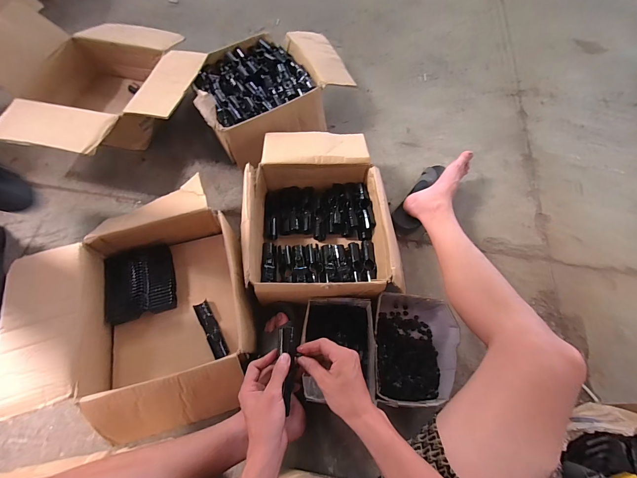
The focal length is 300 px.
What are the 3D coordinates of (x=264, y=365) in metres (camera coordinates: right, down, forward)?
(-0.087, 0.204, 0.479)

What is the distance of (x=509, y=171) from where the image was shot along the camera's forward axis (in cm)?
86.1

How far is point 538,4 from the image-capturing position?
1.197 metres

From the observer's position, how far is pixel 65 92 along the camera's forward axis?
2.955ft

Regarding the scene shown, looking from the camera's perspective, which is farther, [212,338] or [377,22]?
[377,22]

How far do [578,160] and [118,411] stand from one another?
50.97 inches

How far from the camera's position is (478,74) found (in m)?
1.040

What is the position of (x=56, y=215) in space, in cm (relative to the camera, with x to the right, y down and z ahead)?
(-71.8, -6.6, 81.6)

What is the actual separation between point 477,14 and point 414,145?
0.739m

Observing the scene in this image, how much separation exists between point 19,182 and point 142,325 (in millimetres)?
441

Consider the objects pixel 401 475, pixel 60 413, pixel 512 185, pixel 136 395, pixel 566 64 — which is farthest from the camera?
pixel 566 64

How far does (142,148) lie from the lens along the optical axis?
2.887 ft

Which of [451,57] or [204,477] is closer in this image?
[204,477]

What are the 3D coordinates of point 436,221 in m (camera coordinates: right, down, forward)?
(0.281, -0.040, 0.703)

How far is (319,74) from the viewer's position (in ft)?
2.865

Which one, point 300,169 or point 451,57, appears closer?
point 300,169

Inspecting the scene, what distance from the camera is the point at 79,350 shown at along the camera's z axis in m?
0.528

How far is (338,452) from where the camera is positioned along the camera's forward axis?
58.7 cm

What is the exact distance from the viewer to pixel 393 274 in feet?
1.970

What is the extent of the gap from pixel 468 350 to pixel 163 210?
769 millimetres

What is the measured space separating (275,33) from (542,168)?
102.6cm

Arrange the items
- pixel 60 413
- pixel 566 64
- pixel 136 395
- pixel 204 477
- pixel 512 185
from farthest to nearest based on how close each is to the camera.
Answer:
1. pixel 566 64
2. pixel 512 185
3. pixel 60 413
4. pixel 136 395
5. pixel 204 477

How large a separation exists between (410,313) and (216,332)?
44.0cm
